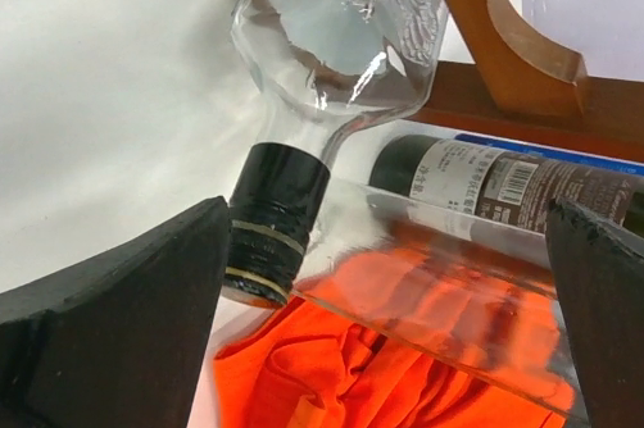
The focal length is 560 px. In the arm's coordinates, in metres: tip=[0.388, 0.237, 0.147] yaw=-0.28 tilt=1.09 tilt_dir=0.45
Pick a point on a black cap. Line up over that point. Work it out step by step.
Black cap: at (284, 181)
Where the gripper would land: (267, 177)
Error right in the picture: about 0.005 m
Error up in the picture: about -0.002 m
Picture right, in the arm's axes = (cos(yaw), sin(yaw)) = (cos(-0.28), sin(-0.28)) = (0.961, -0.276)
Picture up, in the arm's axes = (-sin(yaw), cos(yaw)) = (0.276, 0.961)
Move = error right * picture right + error up * picture up = 0.005 * (0.961, -0.276) + (-0.002) * (0.276, 0.961) = (0.004, -0.003) m
Goal = tip + move = (0.388, 0.237) + (0.004, -0.003) = (0.392, 0.234) m
Distance to move = sqrt(0.004^2 + (-0.003)^2) = 0.005 m
Lined up before the move (within 0.02 m)? 0.005 < 0.02, so yes
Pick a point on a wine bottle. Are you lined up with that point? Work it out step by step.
Wine bottle: at (340, 14)
Where the gripper would land: (267, 177)
Error right in the picture: about 0.036 m
Error up in the picture: about 0.049 m
Picture right, in the arm's axes = (cos(yaw), sin(yaw)) = (cos(-0.28), sin(-0.28)) = (0.961, -0.276)
Picture up, in the arm's axes = (-sin(yaw), cos(yaw)) = (0.276, 0.961)
Move = error right * picture right + error up * picture up = 0.036 * (0.961, -0.276) + 0.049 * (0.276, 0.961) = (0.048, 0.037) m
Goal = tip + move = (0.388, 0.237) + (0.048, 0.037) = (0.436, 0.274) m
Distance to move = sqrt(0.048^2 + 0.037^2) = 0.061 m
Lined up (within 0.02 m)? 0.061 >= 0.02, so no
